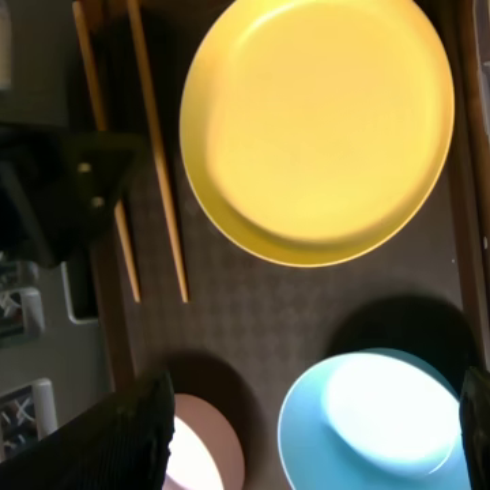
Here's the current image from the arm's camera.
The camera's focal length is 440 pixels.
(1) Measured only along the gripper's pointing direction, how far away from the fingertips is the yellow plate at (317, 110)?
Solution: 0.229 meters
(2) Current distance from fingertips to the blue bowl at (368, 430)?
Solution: 0.225 meters
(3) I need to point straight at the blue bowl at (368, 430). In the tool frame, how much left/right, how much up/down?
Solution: right: 0.037 meters, down: 0.167 meters
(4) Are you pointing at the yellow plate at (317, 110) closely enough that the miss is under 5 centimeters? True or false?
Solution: true
